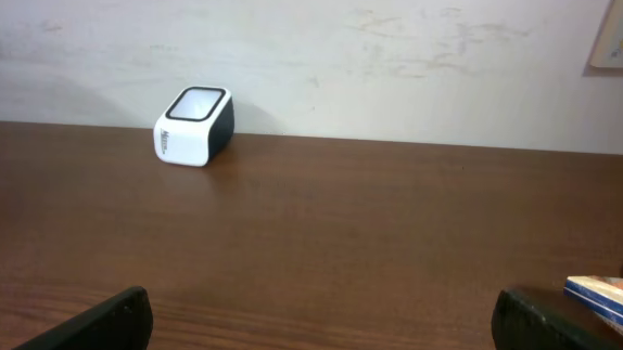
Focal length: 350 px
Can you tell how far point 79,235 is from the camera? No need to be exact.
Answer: around 39 centimetres
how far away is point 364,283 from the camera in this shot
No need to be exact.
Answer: around 33 centimetres
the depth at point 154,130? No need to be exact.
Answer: around 53 centimetres
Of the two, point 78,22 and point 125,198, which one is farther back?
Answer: point 78,22
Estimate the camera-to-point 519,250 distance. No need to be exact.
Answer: around 37 centimetres
